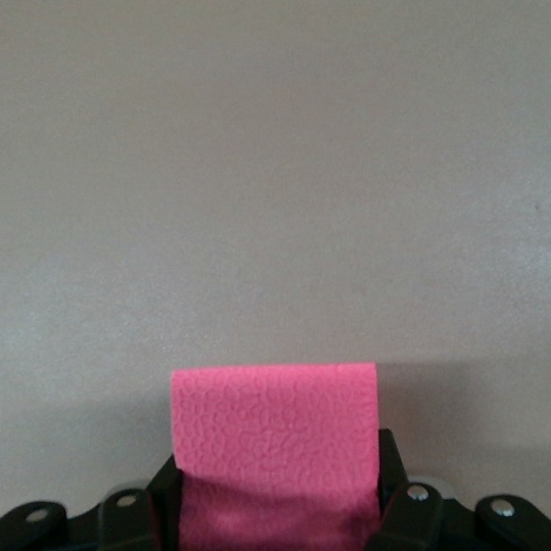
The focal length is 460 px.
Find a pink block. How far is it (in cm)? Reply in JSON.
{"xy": [276, 446], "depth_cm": 11.9}
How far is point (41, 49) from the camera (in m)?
0.237
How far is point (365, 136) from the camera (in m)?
0.193
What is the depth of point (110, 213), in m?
0.215
